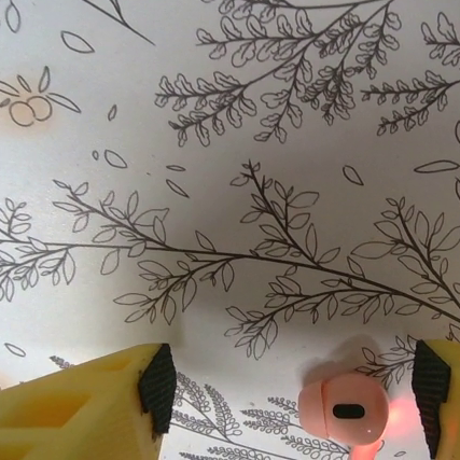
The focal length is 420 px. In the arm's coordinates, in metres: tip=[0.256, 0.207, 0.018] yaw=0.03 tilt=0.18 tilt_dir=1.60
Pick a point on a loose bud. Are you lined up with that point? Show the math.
Loose bud: pixel (343, 409)
Where the gripper would land: (294, 340)
Error right in the picture ~ 0.011 m
Error up in the picture ~ -0.013 m
Picture right, in the arm's axes = (cos(yaw), sin(yaw)) = (cos(0.03), sin(0.03)) = (1.000, 0.030)
Picture up, in the arm's axes = (-sin(yaw), cos(yaw)) = (-0.030, 1.000)
Move = error right * picture right + error up * picture up = 0.011 * (1.000, 0.030) + (-0.013) * (-0.030, 1.000) = (0.011, -0.013) m
New position = tip + move = (0.256, 0.207) + (0.011, -0.013) = (0.267, 0.194) m
Distance to move = sqrt(0.011**2 + (-0.013)**2) = 0.017 m
Lined up (within 0.02 m)? 0.017 < 0.02, so yes
